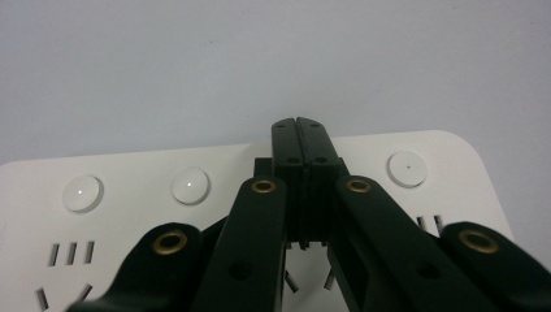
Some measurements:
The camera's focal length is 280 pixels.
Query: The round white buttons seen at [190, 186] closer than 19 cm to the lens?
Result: Yes.
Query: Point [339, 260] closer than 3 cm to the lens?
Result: No.
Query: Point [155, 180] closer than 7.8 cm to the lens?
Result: No.
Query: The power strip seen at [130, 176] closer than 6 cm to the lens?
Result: No.
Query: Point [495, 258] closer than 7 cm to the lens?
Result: Yes.
